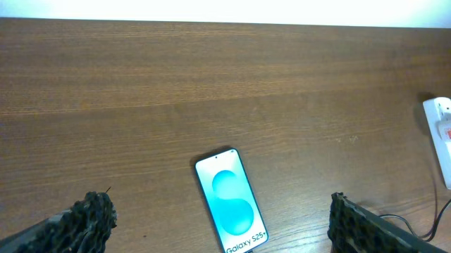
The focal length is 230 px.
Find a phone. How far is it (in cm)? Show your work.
Pixel: (242, 231)
Opposite edges: (210, 210), (253, 195)
Span in pixels = √((253 - 210)² + (210 - 195)²) = 46 px
Physical span ≈ 7.3 cm
Distance from the camera = focal length · physical span / span in pixels = 230 · 7.3 / 46 = 36.5 cm
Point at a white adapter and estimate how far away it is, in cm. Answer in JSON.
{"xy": [437, 105], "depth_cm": 51.4}
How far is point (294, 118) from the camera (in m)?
0.430
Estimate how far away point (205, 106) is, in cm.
38.5
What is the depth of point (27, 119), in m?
0.311
